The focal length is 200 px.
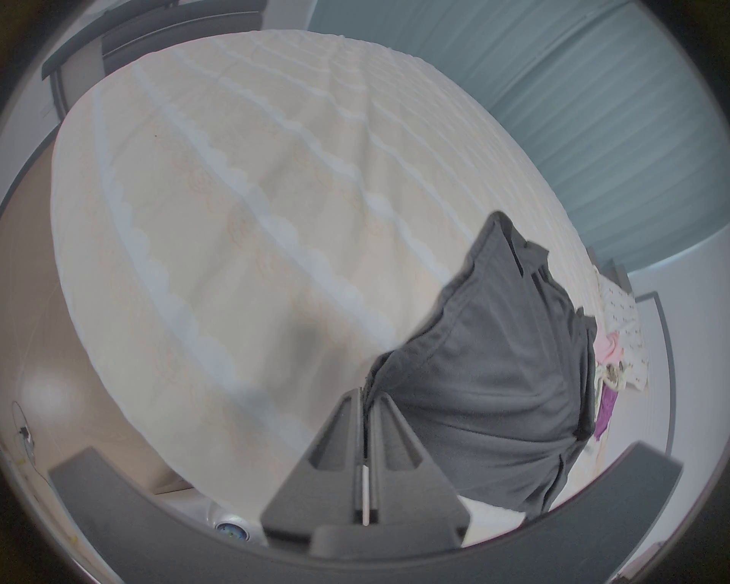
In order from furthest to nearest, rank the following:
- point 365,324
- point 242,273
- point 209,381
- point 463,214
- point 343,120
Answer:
point 463,214 → point 343,120 → point 365,324 → point 242,273 → point 209,381

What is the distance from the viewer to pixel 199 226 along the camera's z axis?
0.304 ft

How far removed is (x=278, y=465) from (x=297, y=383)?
4.8cm

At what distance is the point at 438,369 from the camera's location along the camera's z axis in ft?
0.395

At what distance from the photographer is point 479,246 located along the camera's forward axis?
19.3cm

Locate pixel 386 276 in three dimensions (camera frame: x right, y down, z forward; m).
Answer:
(0.016, -0.010, 0.134)

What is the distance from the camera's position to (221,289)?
92 mm

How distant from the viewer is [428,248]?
0.160 meters

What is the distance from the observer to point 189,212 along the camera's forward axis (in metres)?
0.091

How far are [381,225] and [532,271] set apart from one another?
8.85 inches

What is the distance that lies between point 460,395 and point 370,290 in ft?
0.326

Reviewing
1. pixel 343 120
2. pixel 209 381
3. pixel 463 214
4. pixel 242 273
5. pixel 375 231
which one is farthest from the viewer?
pixel 463 214

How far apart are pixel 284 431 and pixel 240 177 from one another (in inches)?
6.28

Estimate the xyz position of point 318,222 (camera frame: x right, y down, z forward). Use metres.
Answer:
(-0.030, -0.046, 0.125)

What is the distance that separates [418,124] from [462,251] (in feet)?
0.699

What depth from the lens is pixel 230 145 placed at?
11.2cm

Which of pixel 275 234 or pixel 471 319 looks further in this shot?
pixel 471 319

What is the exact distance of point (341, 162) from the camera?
147mm

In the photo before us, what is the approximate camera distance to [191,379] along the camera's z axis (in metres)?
0.074

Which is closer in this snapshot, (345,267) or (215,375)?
(215,375)

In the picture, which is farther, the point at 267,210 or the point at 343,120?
the point at 343,120

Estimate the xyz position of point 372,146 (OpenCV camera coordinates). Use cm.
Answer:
(0.8, -14.4, 16.9)

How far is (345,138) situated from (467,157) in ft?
0.749
